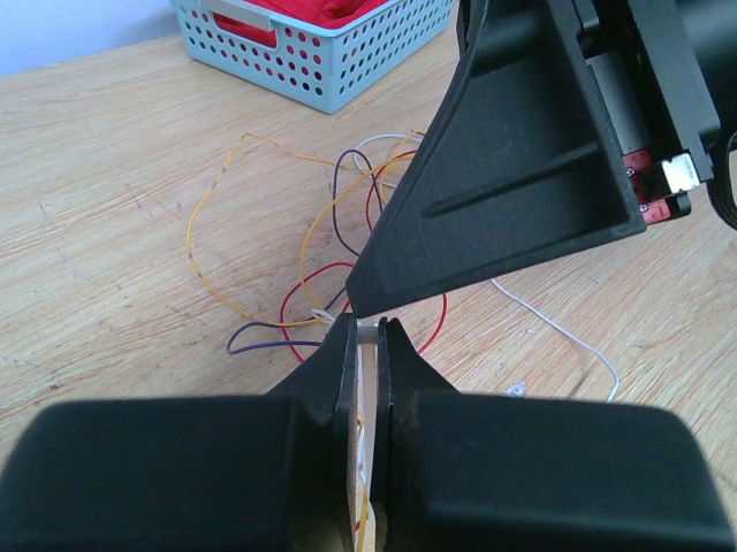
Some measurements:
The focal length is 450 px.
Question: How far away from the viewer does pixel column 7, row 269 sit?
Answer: Its depth is about 0.292 meters.

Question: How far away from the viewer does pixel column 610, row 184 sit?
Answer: Its depth is about 0.110 meters.

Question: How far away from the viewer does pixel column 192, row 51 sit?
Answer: Its depth is about 0.476 meters.

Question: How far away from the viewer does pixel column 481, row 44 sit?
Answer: Its depth is about 0.111 meters.

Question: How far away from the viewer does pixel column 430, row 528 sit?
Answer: Its depth is about 0.030 meters.

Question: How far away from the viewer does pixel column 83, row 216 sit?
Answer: Its depth is about 0.328 meters.

